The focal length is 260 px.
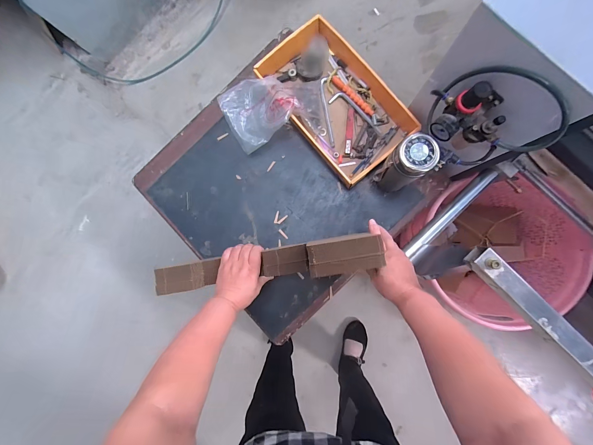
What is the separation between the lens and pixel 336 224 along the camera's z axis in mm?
644

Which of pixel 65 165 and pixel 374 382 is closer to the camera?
pixel 374 382

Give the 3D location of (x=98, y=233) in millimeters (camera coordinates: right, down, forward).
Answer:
(-922, 50, 1231)

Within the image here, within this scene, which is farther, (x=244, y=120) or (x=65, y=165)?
(x=65, y=165)

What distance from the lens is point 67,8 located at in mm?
981

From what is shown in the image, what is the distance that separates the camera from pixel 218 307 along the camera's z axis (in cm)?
42.1

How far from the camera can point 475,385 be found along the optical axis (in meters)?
0.286

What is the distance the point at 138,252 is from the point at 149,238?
0.077 m

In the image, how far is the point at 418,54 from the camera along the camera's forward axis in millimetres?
1016

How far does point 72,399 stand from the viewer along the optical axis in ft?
4.231

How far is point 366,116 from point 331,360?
897 millimetres

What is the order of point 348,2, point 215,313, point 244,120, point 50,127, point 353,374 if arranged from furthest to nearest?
point 50,127 > point 348,2 > point 353,374 > point 244,120 > point 215,313

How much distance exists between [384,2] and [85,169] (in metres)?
1.482

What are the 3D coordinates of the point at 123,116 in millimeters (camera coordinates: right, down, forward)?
(-800, -489, 1222)

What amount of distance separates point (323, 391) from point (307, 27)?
1.129 meters

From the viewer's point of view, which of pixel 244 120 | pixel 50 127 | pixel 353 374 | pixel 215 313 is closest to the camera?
pixel 215 313

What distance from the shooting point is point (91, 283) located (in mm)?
1244

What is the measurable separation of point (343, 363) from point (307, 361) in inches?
5.75

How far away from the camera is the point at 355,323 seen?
1.034 meters

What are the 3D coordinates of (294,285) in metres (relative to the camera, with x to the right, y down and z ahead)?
(-0.004, 0.155, 0.641)

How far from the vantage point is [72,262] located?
1.275 metres

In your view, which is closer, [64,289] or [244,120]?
[244,120]

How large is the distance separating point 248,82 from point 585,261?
0.901m
